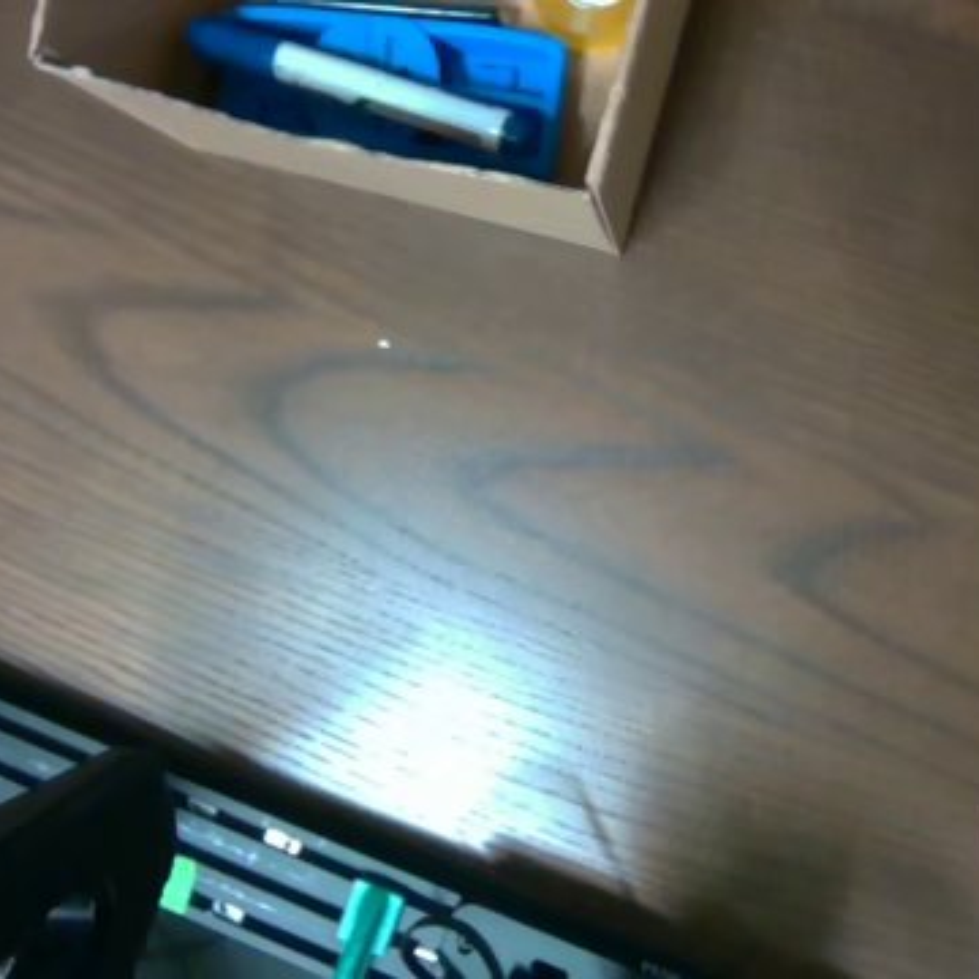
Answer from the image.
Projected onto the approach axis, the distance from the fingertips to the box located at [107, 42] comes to 268 millimeters.
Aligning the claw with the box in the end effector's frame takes 165 millimeters to the left and 85 millimeters up.
